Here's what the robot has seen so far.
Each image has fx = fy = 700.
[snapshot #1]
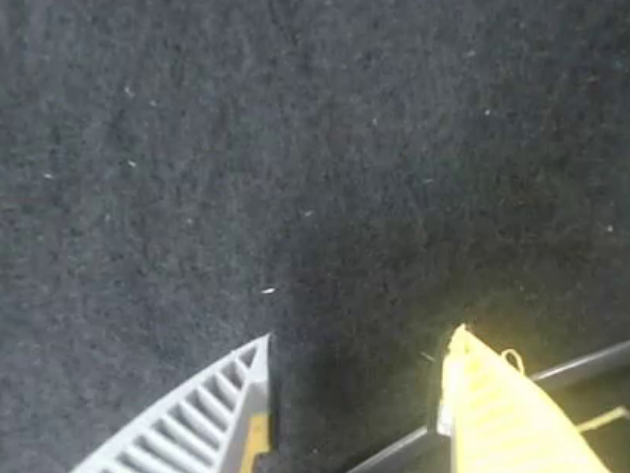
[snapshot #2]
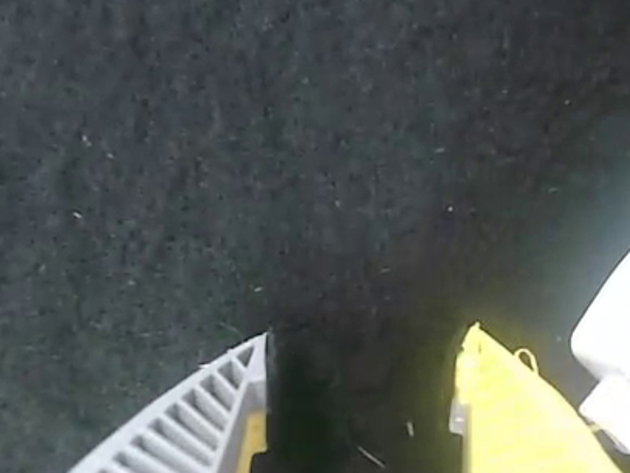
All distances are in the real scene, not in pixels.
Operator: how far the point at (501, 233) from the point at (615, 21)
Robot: 1.8 in
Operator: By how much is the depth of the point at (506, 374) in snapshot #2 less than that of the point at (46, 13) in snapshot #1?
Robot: 1.0 in
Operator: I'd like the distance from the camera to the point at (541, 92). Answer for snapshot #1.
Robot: 5.1 in
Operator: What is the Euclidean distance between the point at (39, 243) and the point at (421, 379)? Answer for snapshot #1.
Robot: 3.0 in
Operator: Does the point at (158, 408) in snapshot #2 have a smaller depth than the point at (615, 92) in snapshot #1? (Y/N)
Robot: Y
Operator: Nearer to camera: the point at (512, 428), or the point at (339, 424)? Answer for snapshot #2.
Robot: the point at (512, 428)
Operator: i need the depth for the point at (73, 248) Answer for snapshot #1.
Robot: 5.3 in
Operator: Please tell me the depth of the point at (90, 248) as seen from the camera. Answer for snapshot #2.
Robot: 4.9 in
